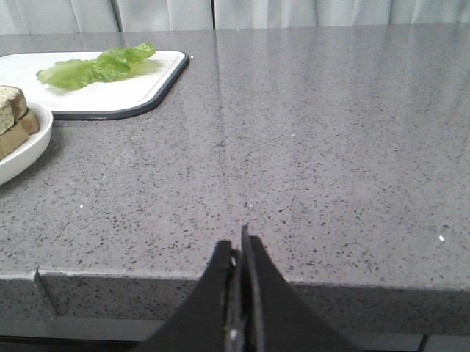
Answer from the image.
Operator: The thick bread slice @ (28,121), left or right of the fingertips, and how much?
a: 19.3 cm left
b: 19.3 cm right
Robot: a
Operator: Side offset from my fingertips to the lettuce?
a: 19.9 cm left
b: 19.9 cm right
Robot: a
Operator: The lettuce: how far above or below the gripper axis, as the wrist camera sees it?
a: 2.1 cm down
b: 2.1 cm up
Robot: b
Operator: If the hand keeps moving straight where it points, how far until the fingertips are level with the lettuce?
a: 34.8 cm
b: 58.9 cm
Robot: a
